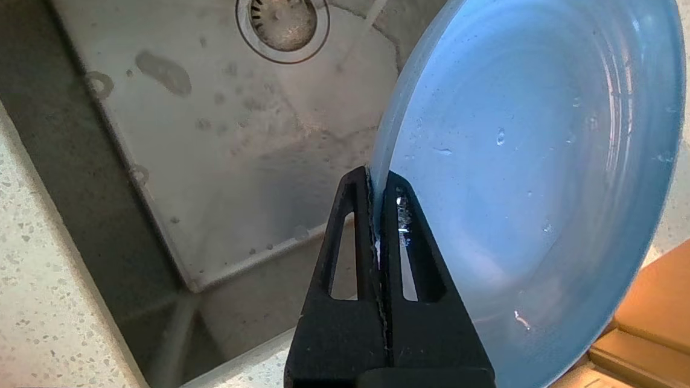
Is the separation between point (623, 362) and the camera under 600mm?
No.
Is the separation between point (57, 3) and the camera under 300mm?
No.
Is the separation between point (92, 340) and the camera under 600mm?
Yes.
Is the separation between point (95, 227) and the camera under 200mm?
No.
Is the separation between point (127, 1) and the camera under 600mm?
Yes.
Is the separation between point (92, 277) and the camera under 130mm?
No.
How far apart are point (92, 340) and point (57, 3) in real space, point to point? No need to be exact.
Approximately 362mm.
